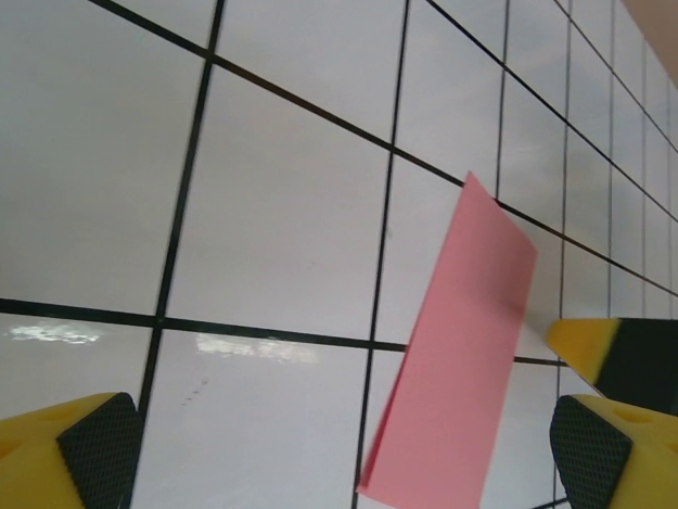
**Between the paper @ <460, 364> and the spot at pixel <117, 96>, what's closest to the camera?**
the spot at pixel <117, 96>

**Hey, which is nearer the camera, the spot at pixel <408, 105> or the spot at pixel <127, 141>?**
the spot at pixel <127, 141>

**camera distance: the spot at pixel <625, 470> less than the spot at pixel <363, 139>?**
yes

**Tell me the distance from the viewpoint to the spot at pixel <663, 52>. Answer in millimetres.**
561 mm

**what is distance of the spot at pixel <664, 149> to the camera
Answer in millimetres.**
547 mm

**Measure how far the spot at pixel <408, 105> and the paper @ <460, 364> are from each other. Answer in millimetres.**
149 mm

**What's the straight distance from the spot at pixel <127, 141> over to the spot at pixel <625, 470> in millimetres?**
156 mm

